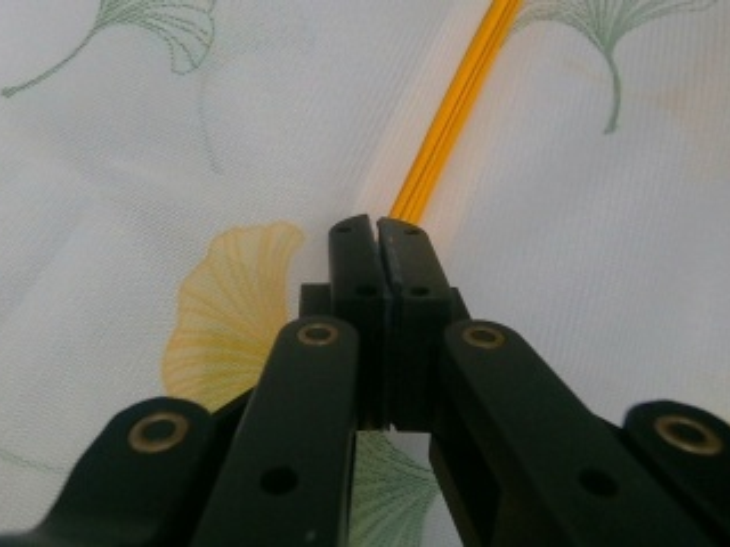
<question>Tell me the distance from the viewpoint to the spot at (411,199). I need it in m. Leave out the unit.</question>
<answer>0.126</answer>
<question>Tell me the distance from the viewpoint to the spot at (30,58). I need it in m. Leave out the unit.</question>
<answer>0.120</answer>
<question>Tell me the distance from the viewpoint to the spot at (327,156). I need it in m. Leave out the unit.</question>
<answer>0.127</answer>
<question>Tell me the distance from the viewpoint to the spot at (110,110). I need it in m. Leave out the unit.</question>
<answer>0.120</answer>
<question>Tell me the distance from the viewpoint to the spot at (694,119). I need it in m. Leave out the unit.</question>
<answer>0.152</answer>
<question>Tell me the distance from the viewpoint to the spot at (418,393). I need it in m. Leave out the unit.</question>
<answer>0.080</answer>
